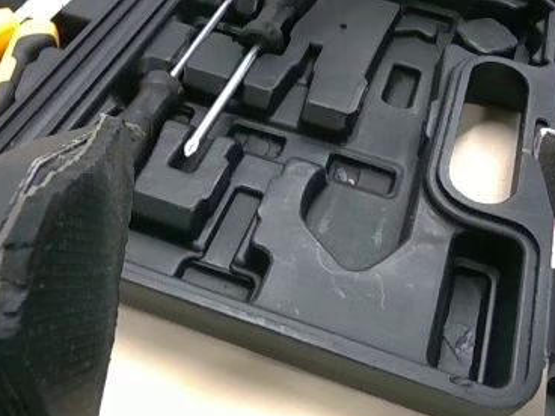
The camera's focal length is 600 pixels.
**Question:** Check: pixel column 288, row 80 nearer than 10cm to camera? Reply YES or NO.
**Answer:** NO

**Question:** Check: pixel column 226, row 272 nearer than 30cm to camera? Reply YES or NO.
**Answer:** YES

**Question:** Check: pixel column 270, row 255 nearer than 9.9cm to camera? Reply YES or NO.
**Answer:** NO

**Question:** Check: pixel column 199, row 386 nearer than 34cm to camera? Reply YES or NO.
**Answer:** YES

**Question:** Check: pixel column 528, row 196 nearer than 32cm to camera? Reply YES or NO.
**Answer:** YES

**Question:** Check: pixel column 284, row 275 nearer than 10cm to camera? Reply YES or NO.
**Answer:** NO

